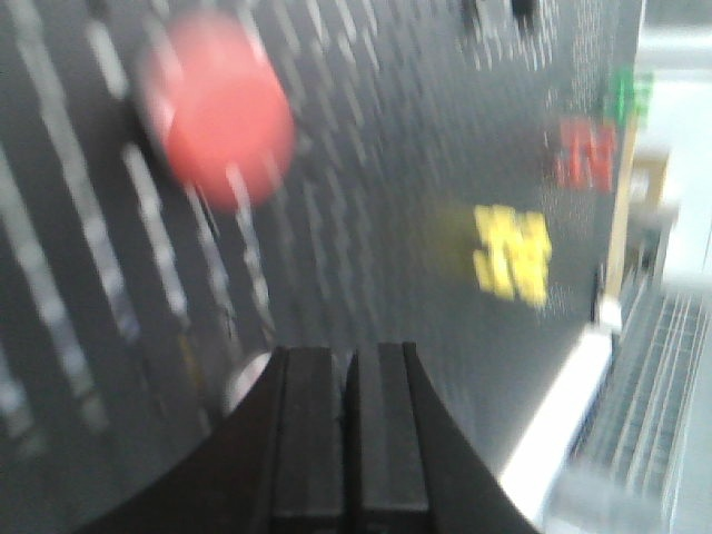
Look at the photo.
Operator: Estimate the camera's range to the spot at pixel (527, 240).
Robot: That's 32.0 centimeters.
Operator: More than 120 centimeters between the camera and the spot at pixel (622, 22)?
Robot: No.
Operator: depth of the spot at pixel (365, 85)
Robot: 24.2 centimeters.
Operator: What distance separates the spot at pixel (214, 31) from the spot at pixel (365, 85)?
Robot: ~8.1 centimeters
